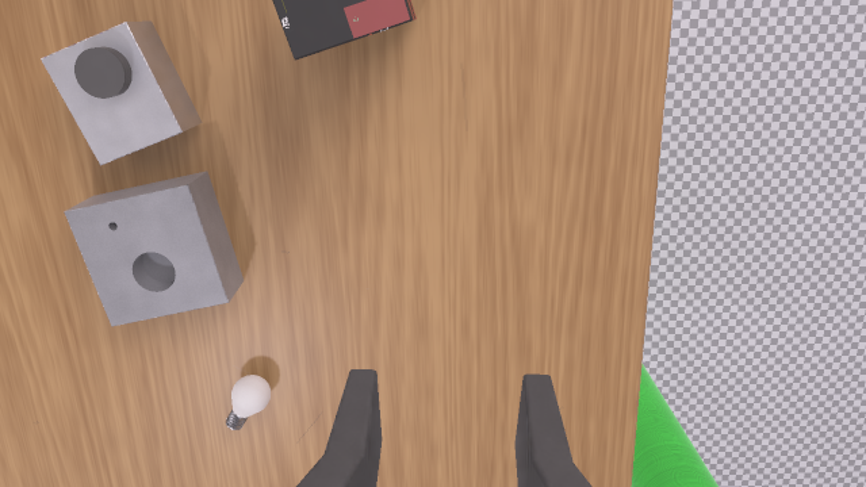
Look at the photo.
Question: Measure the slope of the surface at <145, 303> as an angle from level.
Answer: 0°

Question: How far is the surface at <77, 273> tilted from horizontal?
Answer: 0°

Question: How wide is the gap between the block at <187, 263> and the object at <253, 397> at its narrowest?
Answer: 0.061 m

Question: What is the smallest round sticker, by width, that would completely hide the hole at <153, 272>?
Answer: 0.025 m

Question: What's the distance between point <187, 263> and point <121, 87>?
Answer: 0.102 m

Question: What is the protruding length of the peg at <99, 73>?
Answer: 0.009 m

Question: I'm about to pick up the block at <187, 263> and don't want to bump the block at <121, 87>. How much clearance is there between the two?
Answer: 0.020 m

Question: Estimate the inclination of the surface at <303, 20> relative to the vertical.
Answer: 90°

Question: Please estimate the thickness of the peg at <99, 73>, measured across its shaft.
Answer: 0.025 m

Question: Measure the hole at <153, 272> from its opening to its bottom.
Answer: 0.014 m

